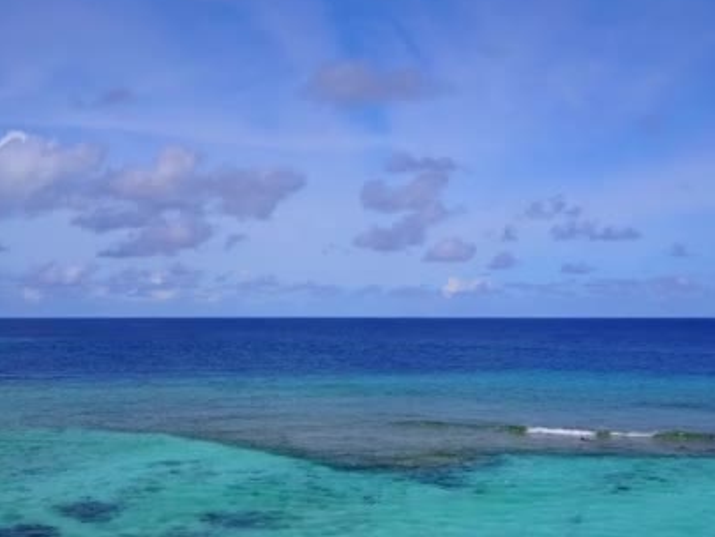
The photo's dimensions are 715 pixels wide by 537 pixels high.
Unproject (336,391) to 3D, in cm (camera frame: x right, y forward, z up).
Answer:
(-156, 5988, -893)

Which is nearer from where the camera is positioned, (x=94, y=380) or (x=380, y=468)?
(x=380, y=468)

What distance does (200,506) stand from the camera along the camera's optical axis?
26173 millimetres

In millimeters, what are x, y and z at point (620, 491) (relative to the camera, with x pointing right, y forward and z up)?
(9074, 29091, -7739)

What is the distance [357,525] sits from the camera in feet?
80.0

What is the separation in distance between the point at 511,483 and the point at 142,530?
13636 millimetres

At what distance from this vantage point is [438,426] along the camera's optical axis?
43.1 metres

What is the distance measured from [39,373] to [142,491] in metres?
49.3

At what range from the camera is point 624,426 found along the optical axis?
43830 millimetres

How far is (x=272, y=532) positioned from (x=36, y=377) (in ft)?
168

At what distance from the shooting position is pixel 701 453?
36.5m

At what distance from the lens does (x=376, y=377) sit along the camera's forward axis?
73.3m

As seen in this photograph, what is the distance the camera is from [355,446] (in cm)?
3703

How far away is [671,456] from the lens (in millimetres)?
35526

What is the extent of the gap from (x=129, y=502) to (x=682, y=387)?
50565 millimetres

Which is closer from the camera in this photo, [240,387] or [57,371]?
[240,387]

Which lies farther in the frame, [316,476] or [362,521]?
[316,476]

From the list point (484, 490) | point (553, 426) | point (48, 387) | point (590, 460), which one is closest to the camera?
point (484, 490)

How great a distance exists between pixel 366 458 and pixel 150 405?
2076 cm

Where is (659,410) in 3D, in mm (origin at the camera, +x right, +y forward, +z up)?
(18070, 50662, -8553)

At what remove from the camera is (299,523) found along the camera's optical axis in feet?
80.4

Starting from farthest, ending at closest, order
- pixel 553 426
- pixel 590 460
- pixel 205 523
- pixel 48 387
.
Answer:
pixel 48 387 → pixel 553 426 → pixel 590 460 → pixel 205 523

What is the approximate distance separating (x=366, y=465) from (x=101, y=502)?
10885 millimetres
